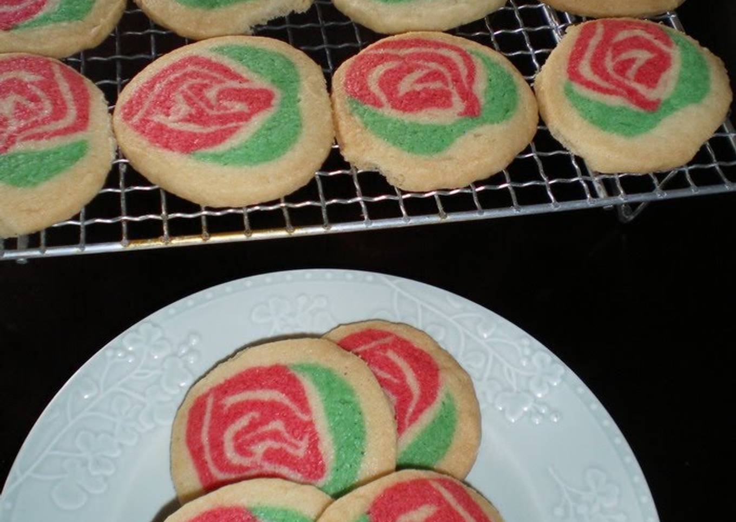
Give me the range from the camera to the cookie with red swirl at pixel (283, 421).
36.3 cm.
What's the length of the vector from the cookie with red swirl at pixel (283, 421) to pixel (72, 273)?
11.3 cm.
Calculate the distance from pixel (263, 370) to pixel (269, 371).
0.2 cm.
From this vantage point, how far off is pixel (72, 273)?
42.6 cm.
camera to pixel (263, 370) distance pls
37.2 cm.
